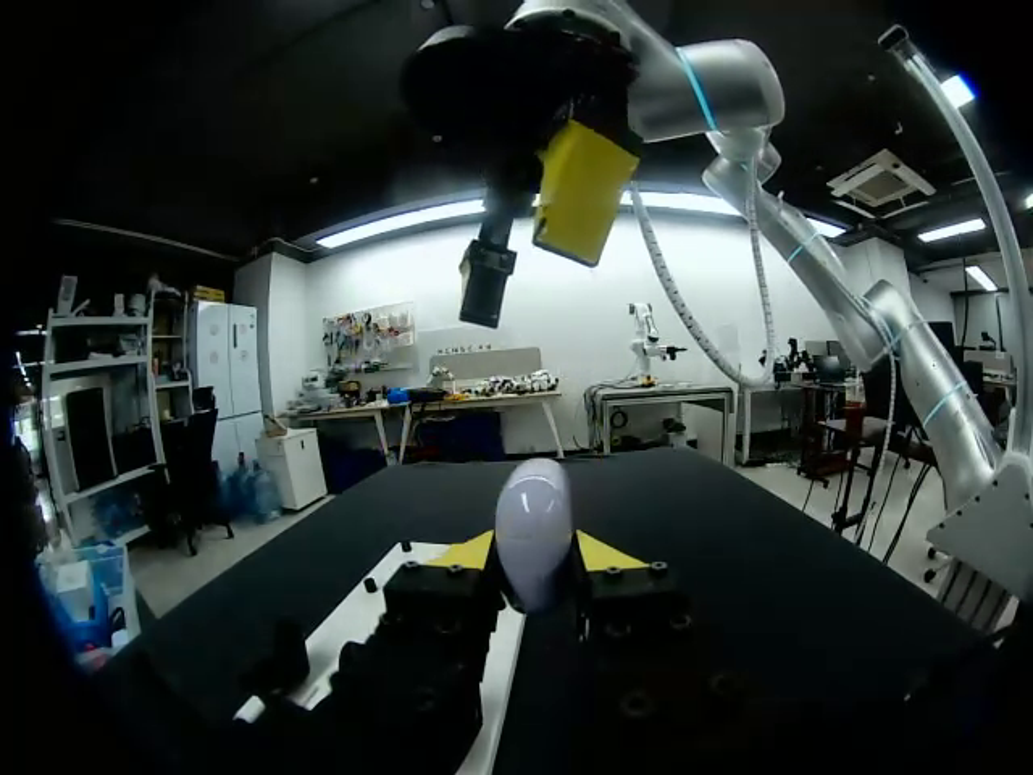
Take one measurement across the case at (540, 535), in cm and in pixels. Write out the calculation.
Real span ≈ 2.3 cm
Edges: (494, 535), (572, 535)
Span in the image = 572 - 494 = 78 px
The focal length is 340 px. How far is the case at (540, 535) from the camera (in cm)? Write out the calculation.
Distance from the camera = focal length × real span / span in the image = 340 × 2.3 / 78 = 10.0 cm
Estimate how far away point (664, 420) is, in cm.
306.0
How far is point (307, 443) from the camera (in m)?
2.311
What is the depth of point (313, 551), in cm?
32.2
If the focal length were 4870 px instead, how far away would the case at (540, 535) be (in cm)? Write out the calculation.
Distance from the camera = focal length × real span / span in the image = 4870 × 2.3 / 78 = 143.6 cm
